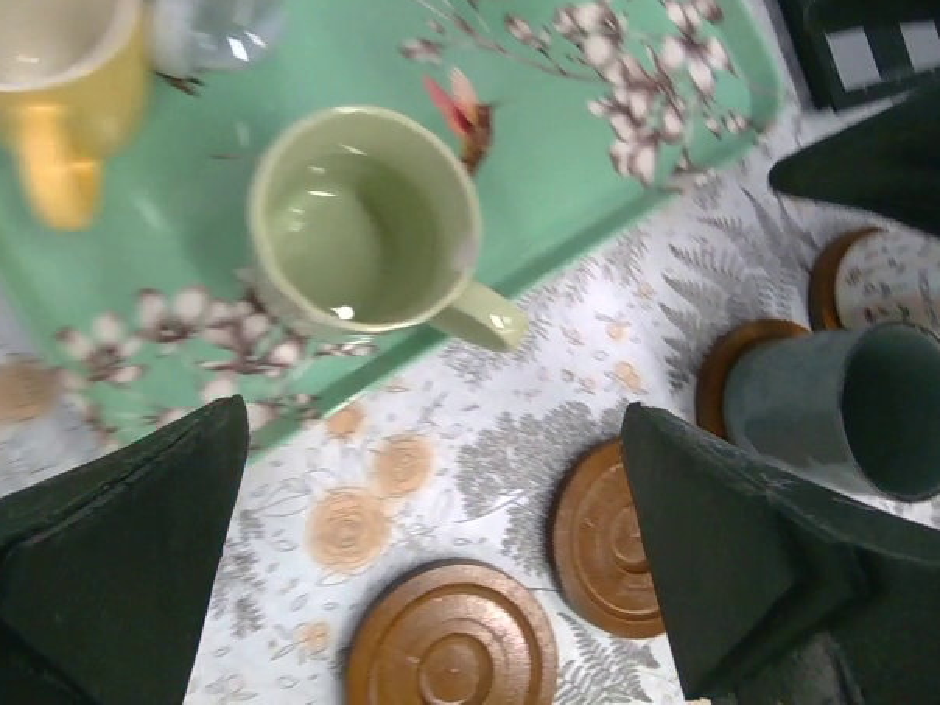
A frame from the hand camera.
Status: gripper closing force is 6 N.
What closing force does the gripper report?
6 N
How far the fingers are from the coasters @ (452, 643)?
about 22.7 centimetres
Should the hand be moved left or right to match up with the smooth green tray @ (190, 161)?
left
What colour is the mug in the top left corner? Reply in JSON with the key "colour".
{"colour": "yellow"}
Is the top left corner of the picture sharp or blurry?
Blurry
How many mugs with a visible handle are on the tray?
Two mugs
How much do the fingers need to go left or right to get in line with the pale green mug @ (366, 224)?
left 3.8 centimetres
